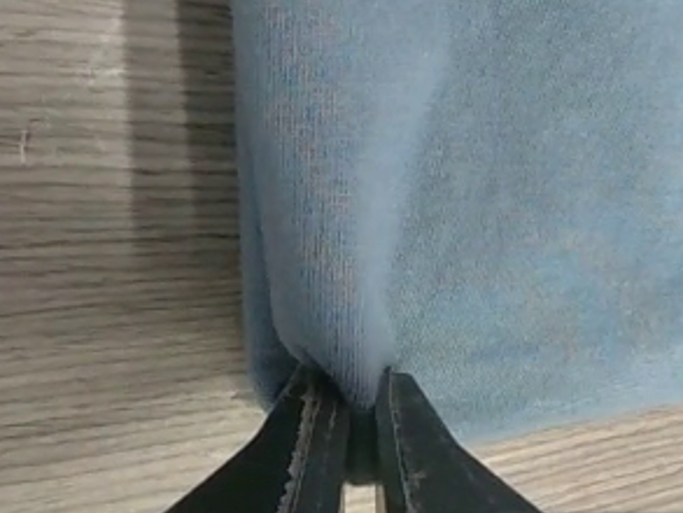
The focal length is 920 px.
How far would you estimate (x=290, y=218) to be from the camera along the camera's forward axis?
0.438ft

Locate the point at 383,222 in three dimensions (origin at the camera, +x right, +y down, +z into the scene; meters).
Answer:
(0.007, -0.005, 0.142)

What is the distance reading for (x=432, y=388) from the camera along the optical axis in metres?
0.158

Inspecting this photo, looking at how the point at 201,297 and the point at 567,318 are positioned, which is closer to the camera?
the point at 201,297

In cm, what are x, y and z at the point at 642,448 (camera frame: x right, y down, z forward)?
(7.4, 4.7, 22.2)

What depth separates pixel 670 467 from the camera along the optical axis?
230mm

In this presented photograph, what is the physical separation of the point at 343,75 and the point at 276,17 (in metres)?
0.013

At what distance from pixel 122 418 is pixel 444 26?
80 mm

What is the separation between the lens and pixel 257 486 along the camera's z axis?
0.094 metres

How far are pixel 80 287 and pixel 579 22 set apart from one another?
9.1cm

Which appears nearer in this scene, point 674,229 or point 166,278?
point 166,278

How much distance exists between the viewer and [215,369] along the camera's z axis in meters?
0.153

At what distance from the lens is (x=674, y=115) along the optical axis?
16.8cm

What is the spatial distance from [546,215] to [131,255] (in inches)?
2.79

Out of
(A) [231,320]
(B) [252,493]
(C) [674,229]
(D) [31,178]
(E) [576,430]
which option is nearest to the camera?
(B) [252,493]

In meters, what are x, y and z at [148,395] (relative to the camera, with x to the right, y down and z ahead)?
(-0.031, 0.022, 0.148)

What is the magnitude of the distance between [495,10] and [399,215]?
36 millimetres

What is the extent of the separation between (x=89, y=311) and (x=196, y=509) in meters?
0.059

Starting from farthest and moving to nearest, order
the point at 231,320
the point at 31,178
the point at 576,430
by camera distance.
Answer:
the point at 576,430, the point at 231,320, the point at 31,178

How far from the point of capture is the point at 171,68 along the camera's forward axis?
133mm

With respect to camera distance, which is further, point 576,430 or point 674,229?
point 576,430

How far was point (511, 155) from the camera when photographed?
154 mm

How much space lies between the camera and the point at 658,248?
174 mm
